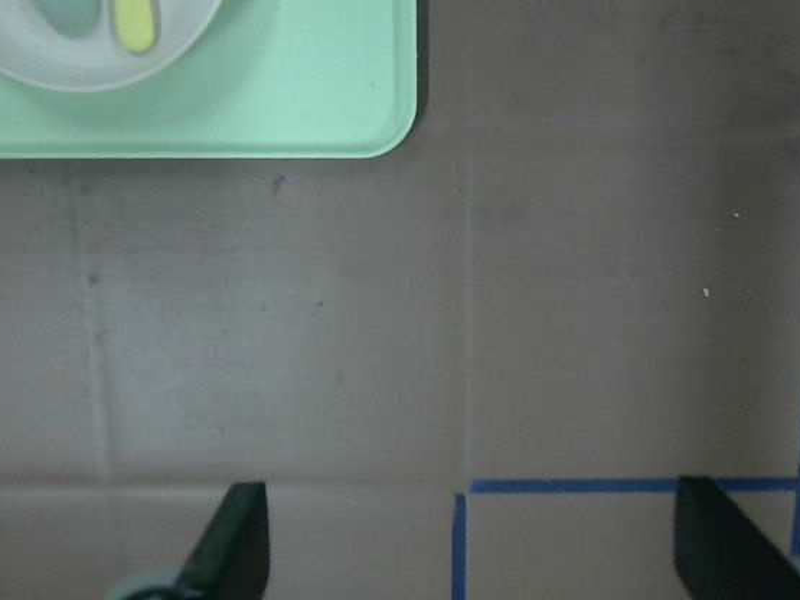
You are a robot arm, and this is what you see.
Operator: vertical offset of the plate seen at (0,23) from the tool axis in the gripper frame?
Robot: 17.6 cm up
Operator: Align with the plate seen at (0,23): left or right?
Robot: Left
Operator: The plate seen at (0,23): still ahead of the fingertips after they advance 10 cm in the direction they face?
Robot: Yep
